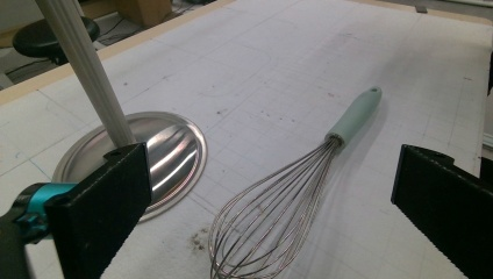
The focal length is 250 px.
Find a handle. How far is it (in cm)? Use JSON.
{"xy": [363, 106], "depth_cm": 27.5}
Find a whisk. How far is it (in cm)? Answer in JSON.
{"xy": [259, 230], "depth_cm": 20.1}
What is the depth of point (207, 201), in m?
0.220
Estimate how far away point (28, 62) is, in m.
1.683
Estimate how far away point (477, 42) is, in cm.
42.6
